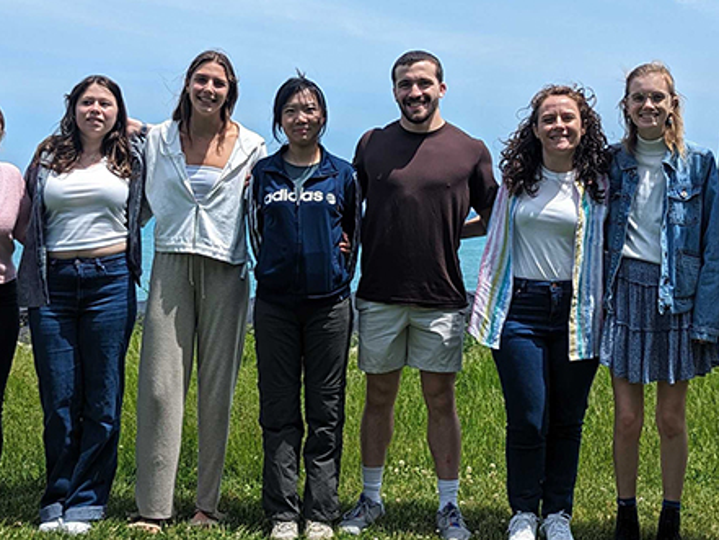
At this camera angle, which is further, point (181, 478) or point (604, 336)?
point (181, 478)

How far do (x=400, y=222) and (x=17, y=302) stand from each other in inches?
77.4

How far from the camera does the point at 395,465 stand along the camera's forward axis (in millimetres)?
6761

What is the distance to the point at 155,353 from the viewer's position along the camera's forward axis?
17.7 ft

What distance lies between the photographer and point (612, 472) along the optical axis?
22.4 feet

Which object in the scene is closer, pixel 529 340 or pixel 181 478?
pixel 529 340

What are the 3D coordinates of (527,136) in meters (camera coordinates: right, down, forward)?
(0.84, -0.67, 5.14)

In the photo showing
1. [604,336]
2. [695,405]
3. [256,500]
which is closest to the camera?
[604,336]

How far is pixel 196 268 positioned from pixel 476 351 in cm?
528

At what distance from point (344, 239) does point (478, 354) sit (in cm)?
486

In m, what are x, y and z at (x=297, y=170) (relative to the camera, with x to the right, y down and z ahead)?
(-0.31, -0.50, 5.20)

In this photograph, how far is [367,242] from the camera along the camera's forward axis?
5.23 metres

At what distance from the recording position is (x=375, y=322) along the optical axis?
5249mm

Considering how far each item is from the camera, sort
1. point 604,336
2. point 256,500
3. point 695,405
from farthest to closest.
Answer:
point 695,405
point 256,500
point 604,336

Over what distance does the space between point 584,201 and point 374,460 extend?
5.84ft

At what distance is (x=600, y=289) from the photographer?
16.2 feet

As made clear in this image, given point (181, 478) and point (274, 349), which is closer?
point (274, 349)

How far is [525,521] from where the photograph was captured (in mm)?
5136

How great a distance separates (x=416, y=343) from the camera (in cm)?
525

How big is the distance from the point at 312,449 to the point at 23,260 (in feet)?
5.73

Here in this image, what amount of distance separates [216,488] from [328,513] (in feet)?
2.12

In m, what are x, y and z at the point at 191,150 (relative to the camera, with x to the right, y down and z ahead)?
(-0.86, -0.61, 5.34)

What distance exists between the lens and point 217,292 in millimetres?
5348
